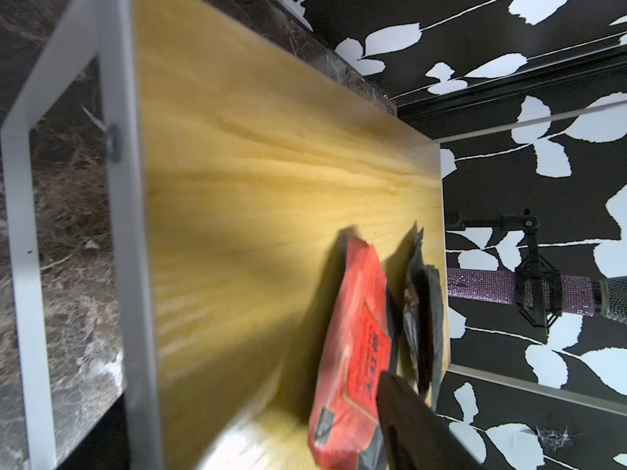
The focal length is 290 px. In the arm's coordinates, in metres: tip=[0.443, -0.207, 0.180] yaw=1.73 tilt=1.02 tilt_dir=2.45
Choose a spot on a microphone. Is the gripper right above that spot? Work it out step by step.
Microphone: at (625, 303)
Where the gripper would land: (282, 388)
Gap right in the image ≈ 0.395 m
Gap up in the image ≈ -0.003 m
Image right, in the arm's axes = (cos(yaw), sin(yaw)) = (cos(1.73), sin(1.73)) = (-0.159, 0.987)
Image up, in the arm's axes = (-sin(yaw), cos(yaw)) = (-0.987, -0.159)
Move = gap right × image right + gap up × image up = 0.395 × (-0.159, 0.987) + (-0.003) × (-0.987, -0.159) = (-0.060, 0.390) m
Target = tip + move = (0.443, -0.207) + (-0.060, 0.390) = (0.383, 0.183) m
Distance to move = √((-0.060)² + 0.390²) = 0.395 m
Lined up (within 0.02 m)? 0.395 ≥ 0.02, so no
